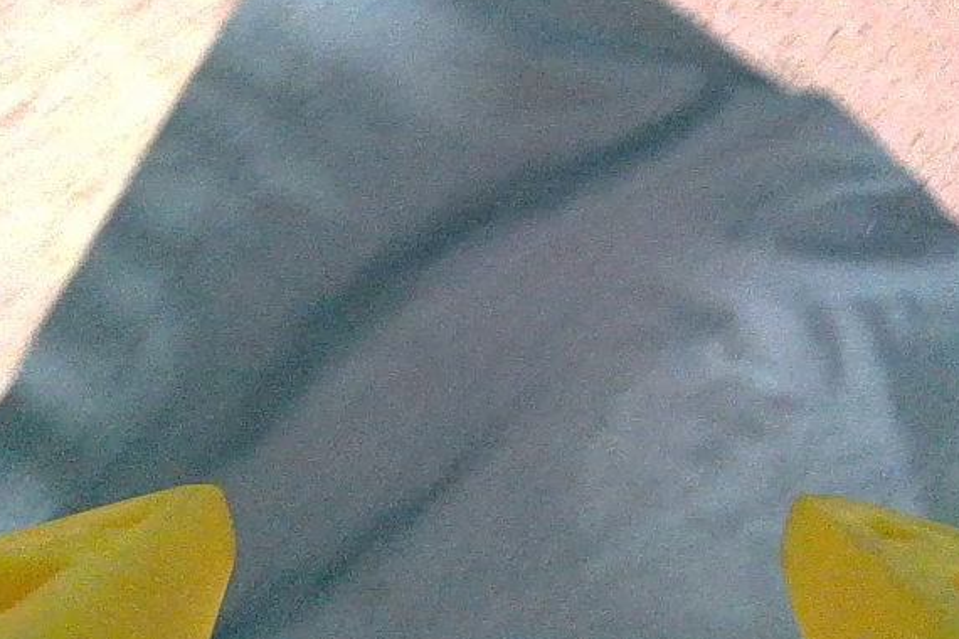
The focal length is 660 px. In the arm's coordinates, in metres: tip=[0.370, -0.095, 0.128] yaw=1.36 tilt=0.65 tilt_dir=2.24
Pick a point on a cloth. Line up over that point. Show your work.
Cloth: at (513, 338)
Going straight down, the gripper lands at: (338, 403)
Offset right in the image ≈ 0.059 m
Offset up in the image ≈ 0.018 m
Image right, in the arm's axes = (cos(yaw), sin(yaw)) = (cos(1.36), sin(1.36)) = (0.209, 0.978)
Image up, in the arm's axes = (-sin(yaw), cos(yaw)) = (-0.978, 0.209)
Move = offset right × image right + offset up × image up = 0.059 × (0.209, 0.978) + 0.018 × (-0.978, 0.209) = (-0.005, 0.061) m
Target = tip + move = (0.370, -0.095) + (-0.005, 0.061) = (0.365, -0.034) m
Length of the move = √((-0.005)² + 0.061²) = 0.061 m
Lined up to begin with (within 0.02 m)? 0.061 ≥ 0.02, so no
